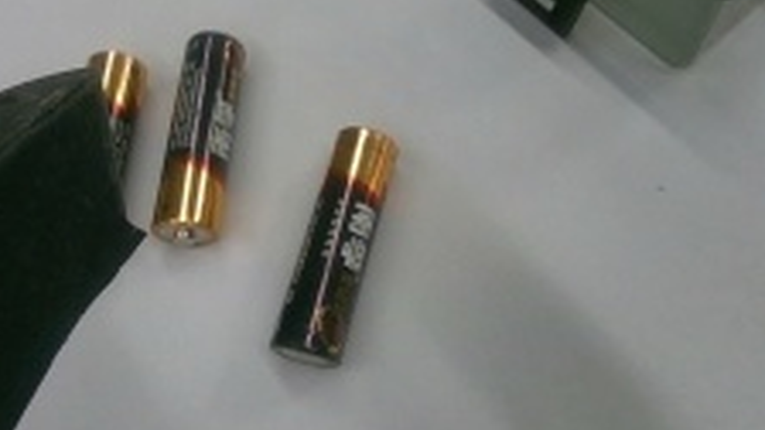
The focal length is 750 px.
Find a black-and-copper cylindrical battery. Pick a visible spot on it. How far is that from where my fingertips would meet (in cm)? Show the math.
Where the fingertips would meet: at (484, 152), depth ≈ 11.2 cm
Black-and-copper cylindrical battery: at (309, 339), depth ≈ 14.1 cm
Forward = object depth - fingertip depth = 14.1 - 11.2 = 2.9 cm
Right of the fingertips ≈ -3.1 cm
Down from the fingertips ≈ 3.8 cm
Distance = sqrt(forward^2 + right^2 + down^2) = sqrt(2.9^2 + (-3.1)^2 + 3.8^2) = 5.7 cm
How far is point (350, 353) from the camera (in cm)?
15.1
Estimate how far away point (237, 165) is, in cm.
17.4
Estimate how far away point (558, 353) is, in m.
0.15
